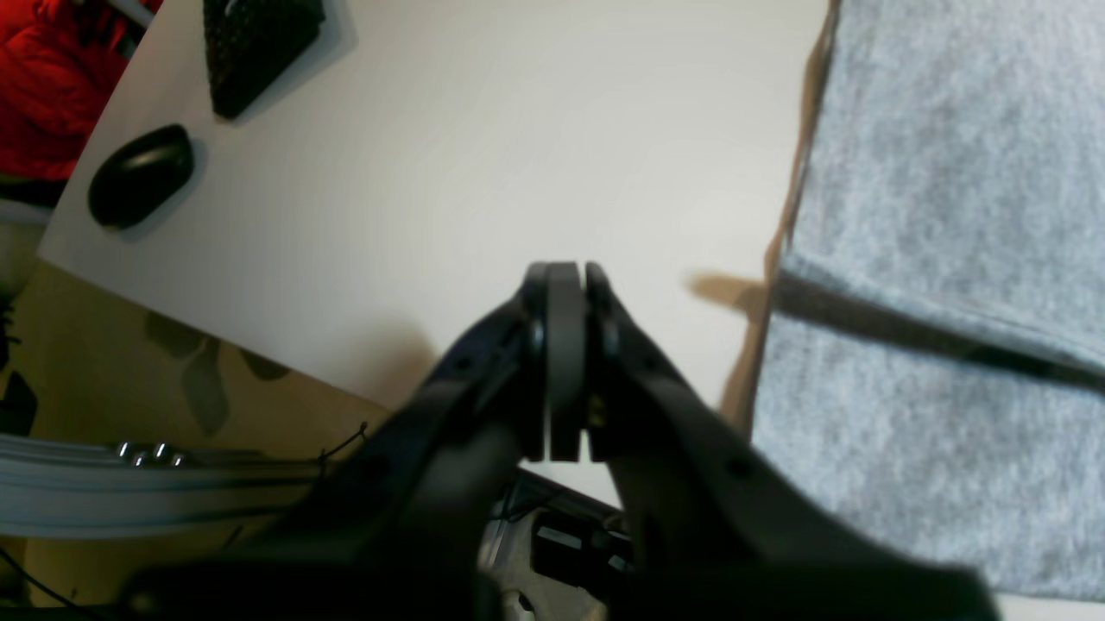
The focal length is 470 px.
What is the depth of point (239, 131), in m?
0.407
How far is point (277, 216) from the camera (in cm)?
35.2
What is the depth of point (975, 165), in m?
0.171
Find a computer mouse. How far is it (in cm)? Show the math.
Pixel: (140, 175)
Edges: (119, 149), (162, 202)
Size in pixels = √((162 - 119)² + (202 - 149)²) = 68 px
Physical size ≈ 6.3 cm
Distance from the camera = focal length · physical size / size in pixels = 470 · 6.3 / 68 = 43.5 cm
